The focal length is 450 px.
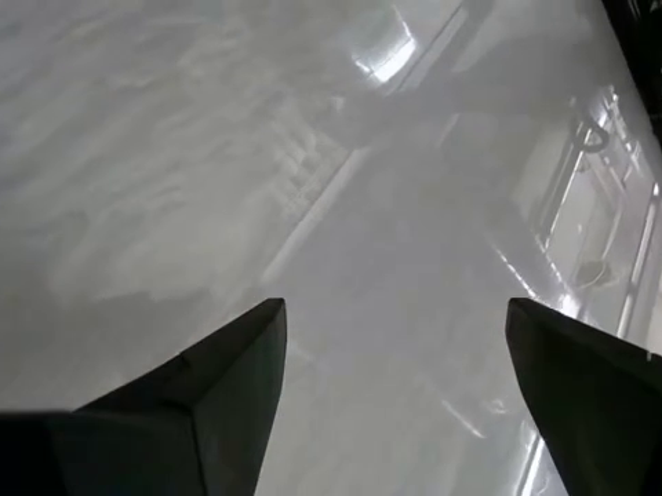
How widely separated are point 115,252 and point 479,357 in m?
0.197

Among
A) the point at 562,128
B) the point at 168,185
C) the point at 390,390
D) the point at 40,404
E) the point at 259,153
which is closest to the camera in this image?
the point at 40,404

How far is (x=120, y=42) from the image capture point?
14.8 cm

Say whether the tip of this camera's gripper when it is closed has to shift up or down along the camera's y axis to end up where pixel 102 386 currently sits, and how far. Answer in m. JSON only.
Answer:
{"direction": "down", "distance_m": 0.024}

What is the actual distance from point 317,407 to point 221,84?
0.133 m

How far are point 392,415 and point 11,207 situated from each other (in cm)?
16.9

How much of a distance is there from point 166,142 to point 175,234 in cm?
3.2

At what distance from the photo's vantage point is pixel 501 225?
27.2 cm

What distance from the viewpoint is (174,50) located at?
158 millimetres

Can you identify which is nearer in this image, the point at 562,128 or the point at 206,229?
the point at 206,229

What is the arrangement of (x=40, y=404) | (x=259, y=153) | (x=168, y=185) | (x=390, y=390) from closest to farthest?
(x=40, y=404) < (x=168, y=185) < (x=259, y=153) < (x=390, y=390)

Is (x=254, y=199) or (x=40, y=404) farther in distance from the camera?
(x=254, y=199)

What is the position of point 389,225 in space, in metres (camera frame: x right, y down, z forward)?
(0.029, -0.011, 0.216)

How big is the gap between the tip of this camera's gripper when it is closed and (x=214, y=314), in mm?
77

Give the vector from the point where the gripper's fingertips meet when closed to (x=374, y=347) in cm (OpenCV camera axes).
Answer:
(0.5, 2.8, 9.7)

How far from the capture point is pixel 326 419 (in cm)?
18.7

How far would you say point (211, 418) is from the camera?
0.212 ft

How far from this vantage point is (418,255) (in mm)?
226

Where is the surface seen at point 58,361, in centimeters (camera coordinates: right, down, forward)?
(-7.9, 3.3, 13.3)

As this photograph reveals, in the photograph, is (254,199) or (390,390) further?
(390,390)

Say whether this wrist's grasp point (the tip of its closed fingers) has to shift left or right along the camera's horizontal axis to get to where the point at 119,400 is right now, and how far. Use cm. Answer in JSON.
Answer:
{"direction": "left", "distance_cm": 4.3}

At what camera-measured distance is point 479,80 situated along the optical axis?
0.881ft

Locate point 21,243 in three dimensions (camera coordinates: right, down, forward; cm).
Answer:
(-8.8, -0.1, 12.9)

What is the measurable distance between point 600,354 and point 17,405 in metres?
0.145

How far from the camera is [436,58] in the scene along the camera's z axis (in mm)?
246

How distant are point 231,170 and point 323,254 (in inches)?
2.05

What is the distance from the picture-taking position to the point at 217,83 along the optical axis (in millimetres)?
168
